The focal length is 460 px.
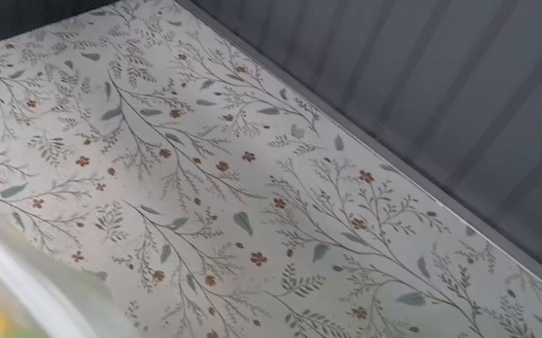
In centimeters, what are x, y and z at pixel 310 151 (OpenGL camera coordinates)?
(4.3, 2.2, -64.5)

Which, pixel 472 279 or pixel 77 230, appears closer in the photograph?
pixel 77 230

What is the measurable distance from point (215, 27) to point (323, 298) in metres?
0.475

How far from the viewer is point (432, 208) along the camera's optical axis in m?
0.631

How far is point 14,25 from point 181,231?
0.490 meters

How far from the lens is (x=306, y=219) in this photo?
57.1 centimetres

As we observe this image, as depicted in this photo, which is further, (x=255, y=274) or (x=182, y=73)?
(x=182, y=73)

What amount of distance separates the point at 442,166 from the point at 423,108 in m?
0.074

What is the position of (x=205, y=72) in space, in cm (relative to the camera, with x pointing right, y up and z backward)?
(-10.4, 13.9, -70.5)

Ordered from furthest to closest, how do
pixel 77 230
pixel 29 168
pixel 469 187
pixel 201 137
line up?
pixel 469 187 > pixel 201 137 > pixel 29 168 > pixel 77 230

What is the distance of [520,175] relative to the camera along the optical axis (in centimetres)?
61.6

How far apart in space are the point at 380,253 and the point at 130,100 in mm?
362

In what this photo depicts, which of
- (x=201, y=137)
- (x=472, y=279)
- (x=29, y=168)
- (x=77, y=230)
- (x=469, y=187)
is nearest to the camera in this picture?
(x=77, y=230)

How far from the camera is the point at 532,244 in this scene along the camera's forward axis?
0.642m

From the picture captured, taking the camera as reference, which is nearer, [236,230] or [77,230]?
[77,230]

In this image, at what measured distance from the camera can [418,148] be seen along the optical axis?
68.6 centimetres

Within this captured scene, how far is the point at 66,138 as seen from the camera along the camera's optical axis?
1.812ft

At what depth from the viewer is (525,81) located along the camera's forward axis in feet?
1.869

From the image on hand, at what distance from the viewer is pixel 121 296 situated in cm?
44.5

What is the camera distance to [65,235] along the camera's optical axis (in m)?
0.469

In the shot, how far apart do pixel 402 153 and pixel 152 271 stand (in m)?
0.391

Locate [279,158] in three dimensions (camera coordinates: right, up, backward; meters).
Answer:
(0.004, 0.013, -0.624)

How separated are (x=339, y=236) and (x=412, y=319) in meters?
0.101
